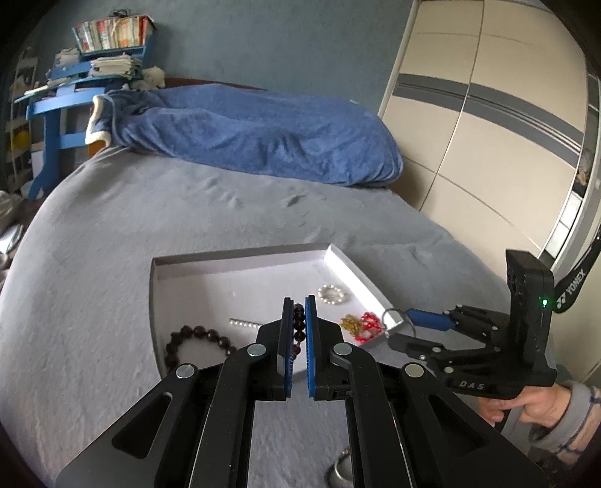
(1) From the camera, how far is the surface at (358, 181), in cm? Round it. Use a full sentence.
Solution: The surface at (358, 181) appears at a camera distance of 94 cm.
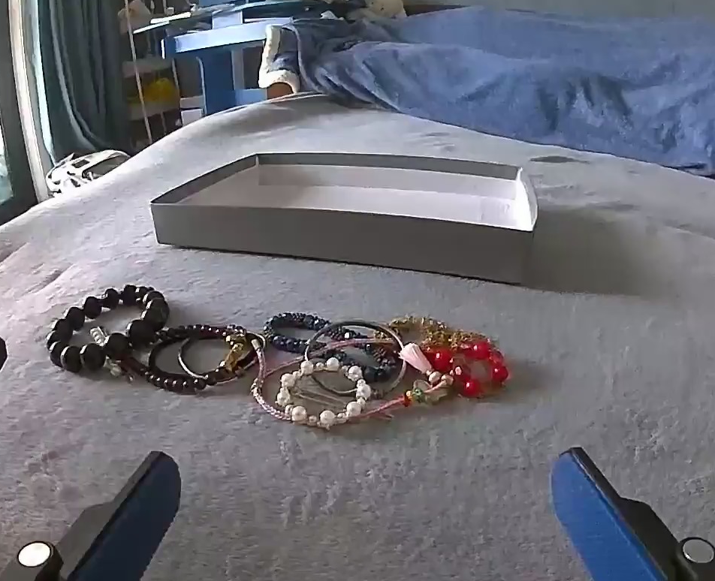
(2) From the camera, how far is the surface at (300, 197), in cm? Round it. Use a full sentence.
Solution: The surface at (300, 197) appears at a camera distance of 46 cm.
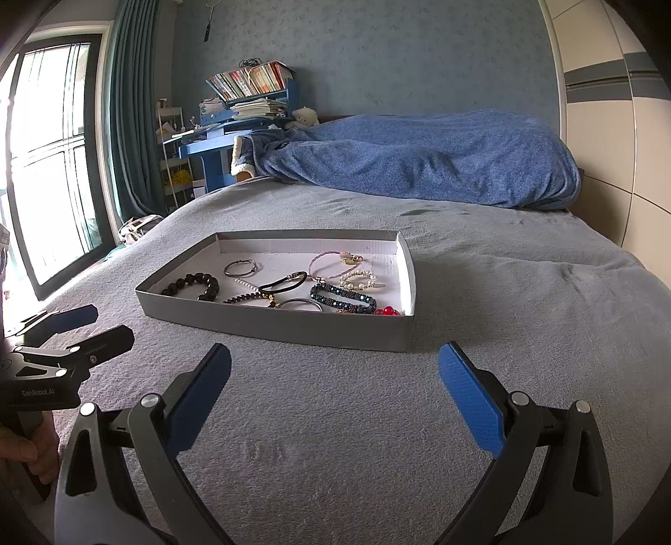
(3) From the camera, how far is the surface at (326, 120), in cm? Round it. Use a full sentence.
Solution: The surface at (326, 120) appears at a camera distance of 150 cm.
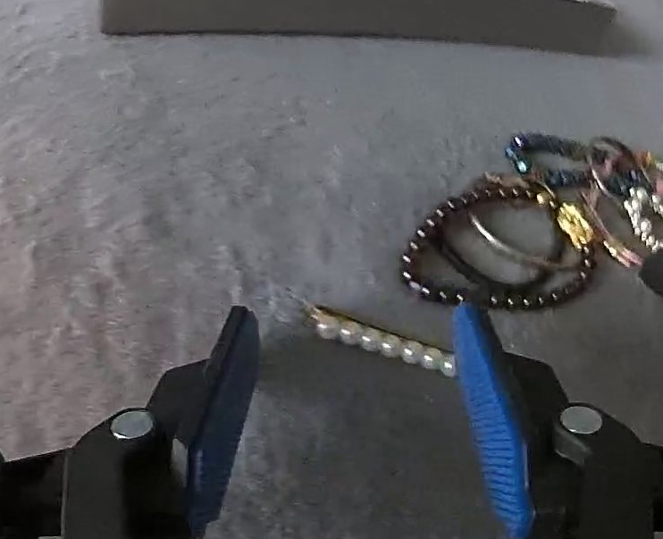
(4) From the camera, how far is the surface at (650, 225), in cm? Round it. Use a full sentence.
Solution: The surface at (650, 225) appears at a camera distance of 19 cm.
